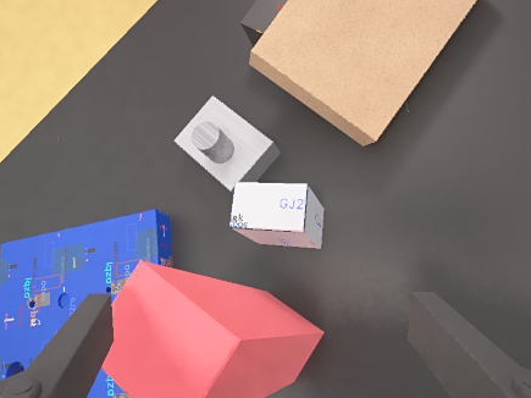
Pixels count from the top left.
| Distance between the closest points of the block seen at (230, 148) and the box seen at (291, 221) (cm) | 1.8 cm |
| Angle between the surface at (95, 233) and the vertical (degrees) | 90 degrees |
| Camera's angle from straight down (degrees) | 22 degrees |
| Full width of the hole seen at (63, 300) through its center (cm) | 1.1 cm |
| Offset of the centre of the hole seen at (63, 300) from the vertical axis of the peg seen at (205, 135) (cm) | 16.9 cm |
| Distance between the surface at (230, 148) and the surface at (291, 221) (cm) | 8.8 cm |
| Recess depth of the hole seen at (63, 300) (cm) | 0.3 cm |
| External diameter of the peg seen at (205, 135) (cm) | 2.1 cm |
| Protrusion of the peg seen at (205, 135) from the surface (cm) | 3.0 cm |
